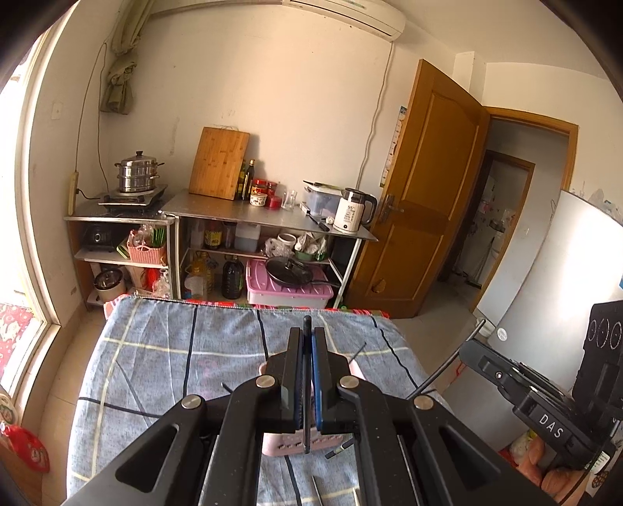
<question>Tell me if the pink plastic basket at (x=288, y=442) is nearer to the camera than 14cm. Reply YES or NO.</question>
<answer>NO</answer>
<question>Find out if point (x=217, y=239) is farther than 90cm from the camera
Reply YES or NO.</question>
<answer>YES</answer>
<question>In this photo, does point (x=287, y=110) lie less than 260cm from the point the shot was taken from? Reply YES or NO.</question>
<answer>YES</answer>
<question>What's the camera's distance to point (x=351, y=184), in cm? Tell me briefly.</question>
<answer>Close to 164cm.</answer>
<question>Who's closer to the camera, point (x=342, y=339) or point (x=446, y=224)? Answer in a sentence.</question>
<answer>Point (x=342, y=339) is nearer the lens.</answer>
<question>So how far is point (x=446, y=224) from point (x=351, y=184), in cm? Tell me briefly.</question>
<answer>Estimated: 79cm.</answer>
